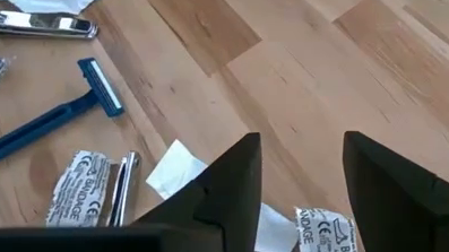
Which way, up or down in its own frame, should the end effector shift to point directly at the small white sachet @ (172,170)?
down
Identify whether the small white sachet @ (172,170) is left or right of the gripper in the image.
left
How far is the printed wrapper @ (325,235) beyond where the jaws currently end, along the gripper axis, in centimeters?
4.2
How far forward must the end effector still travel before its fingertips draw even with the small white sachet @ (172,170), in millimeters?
73
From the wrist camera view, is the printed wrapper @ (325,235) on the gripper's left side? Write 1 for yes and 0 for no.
0
